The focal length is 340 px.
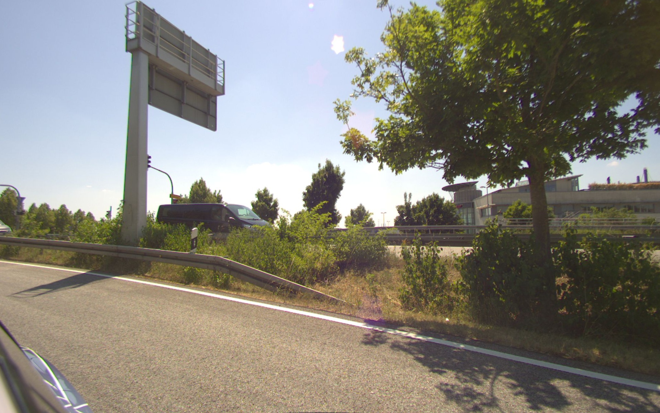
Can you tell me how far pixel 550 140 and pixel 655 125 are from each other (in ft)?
7.35

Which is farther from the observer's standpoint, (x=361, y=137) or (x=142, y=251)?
(x=142, y=251)

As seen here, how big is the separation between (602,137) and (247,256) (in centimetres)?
755

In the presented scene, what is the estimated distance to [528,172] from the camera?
539 centimetres

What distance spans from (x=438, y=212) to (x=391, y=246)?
38718mm

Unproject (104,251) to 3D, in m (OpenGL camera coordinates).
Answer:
(-6.23, -1.27, -9.70)

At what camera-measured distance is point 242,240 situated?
32.3ft

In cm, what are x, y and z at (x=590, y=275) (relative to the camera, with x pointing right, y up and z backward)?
(388, -99, -501)

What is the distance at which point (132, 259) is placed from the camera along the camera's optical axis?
8844 mm

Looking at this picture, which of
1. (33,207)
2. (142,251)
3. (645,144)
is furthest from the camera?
(33,207)

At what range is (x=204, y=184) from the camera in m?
50.7

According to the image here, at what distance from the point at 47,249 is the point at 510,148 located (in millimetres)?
13602

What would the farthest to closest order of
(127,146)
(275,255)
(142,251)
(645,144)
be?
(127,146)
(142,251)
(275,255)
(645,144)

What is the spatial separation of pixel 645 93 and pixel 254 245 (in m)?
8.25

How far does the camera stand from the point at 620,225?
27078mm

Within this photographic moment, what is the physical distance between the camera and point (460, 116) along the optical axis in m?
4.72

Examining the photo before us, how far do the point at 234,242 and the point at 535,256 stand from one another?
6.74 meters

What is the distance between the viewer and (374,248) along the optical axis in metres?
8.19

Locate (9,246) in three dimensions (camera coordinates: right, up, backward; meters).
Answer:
(-11.59, -1.47, -12.62)

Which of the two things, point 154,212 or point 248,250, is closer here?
point 248,250

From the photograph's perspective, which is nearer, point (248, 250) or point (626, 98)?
point (626, 98)

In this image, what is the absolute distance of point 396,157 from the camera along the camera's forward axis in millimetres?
4963

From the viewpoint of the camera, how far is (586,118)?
5.26 meters
